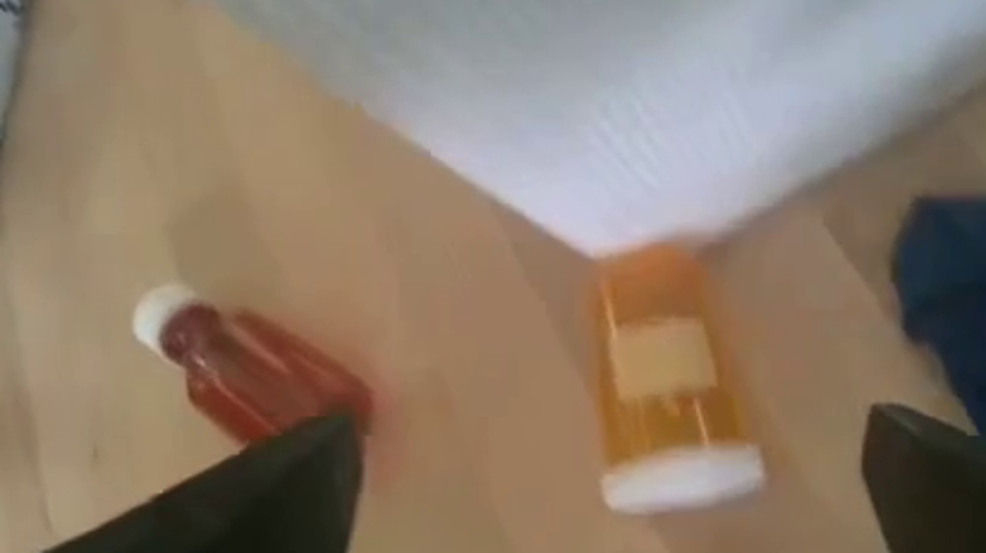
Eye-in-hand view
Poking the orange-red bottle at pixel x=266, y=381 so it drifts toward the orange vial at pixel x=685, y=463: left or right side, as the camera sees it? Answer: Left
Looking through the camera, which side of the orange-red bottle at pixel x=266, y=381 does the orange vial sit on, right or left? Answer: Right
